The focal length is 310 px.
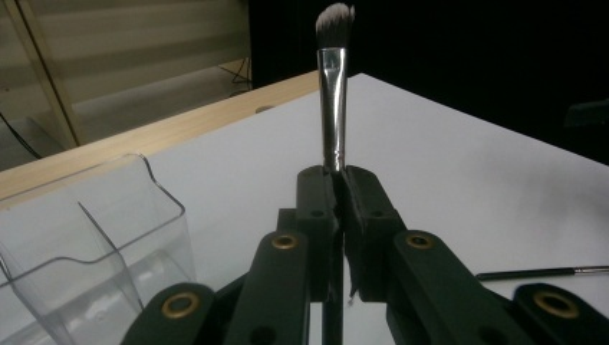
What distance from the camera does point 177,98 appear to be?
6.110 ft

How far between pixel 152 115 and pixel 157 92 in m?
0.270

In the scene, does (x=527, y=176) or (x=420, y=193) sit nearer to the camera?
(x=420, y=193)

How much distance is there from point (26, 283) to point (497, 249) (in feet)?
1.199

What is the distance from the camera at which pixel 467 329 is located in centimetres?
4.8

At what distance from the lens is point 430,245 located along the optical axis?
0.070 metres

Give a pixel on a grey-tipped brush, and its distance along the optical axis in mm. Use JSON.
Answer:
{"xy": [333, 86], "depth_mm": 97}

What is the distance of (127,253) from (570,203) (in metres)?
0.478

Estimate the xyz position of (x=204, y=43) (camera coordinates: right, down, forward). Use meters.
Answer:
(-0.513, -0.657, 1.584)

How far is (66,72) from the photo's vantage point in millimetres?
1181

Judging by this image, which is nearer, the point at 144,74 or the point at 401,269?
the point at 401,269

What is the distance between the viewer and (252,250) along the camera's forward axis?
0.281 meters

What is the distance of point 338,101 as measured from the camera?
0.098 metres

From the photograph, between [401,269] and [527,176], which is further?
[527,176]

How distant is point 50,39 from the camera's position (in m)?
1.102

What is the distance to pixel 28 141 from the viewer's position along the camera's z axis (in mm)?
1362

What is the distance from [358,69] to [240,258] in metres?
1.139

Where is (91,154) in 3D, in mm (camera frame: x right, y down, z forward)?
(-273, -23, 395)
